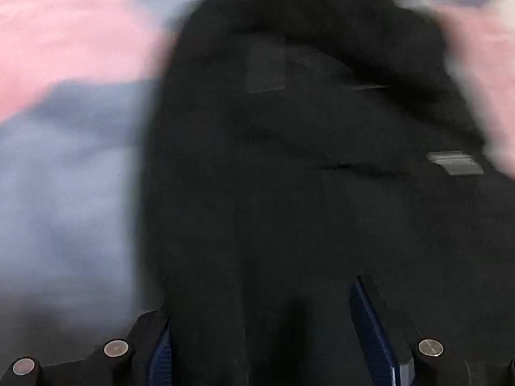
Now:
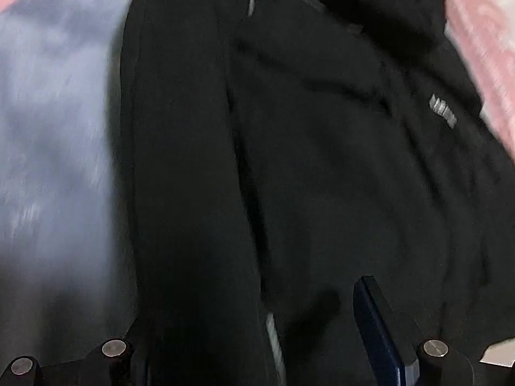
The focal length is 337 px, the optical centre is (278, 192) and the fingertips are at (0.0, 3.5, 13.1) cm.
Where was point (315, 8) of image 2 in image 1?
[324, 77]
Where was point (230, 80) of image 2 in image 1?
[244, 173]
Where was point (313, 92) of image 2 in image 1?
[322, 171]
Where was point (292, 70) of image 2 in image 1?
[302, 150]
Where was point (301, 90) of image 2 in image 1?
[310, 171]
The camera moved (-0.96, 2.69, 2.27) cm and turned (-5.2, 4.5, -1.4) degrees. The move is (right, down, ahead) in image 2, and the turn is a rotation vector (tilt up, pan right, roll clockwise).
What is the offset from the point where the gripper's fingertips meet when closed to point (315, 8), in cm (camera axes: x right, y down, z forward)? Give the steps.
In image 1: (324, 77)
Lens distortion: too large to triangulate
Depth by eye ≈ 27.5 cm
Right of the camera ≈ 3.5 cm
Down from the camera ≈ -16.9 cm
Offset = (right, down, depth) - fingertips = (3.5, -16.9, 27.5) - (0.0, 3.5, 13.1) = (3.5, -20.4, 14.4) cm
Between the fingers? no
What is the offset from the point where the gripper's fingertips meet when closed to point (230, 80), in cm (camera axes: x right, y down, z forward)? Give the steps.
In image 1: (244, 173)
Lens distortion: too large to triangulate
Depth by eye ≈ 17.1 cm
Right of the camera ≈ -2.5 cm
Down from the camera ≈ -6.0 cm
Offset = (right, down, depth) - fingertips = (-2.5, -6.0, 17.1) - (0.0, 3.5, 13.1) = (-2.5, -9.5, 4.0) cm
Between the fingers? no
